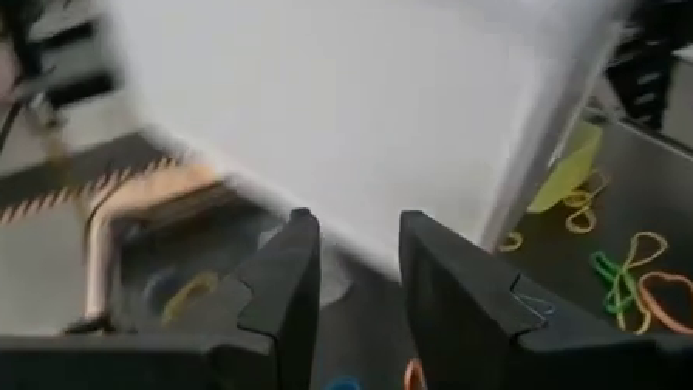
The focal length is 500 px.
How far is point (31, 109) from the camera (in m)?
0.931
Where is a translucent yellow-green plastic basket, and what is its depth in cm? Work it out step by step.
Pixel: (574, 167)
Edge pixels: (548, 208), (596, 125)
Span in the image = sqrt((596 - 548)^2 + (208 - 125)^2) = 96 px
True span ≈ 12.0 cm
Depth = focal length * true span / span in the image = 500 * 12.0 / 96 = 62.5 cm
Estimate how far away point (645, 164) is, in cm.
63.5
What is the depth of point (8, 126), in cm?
338.5
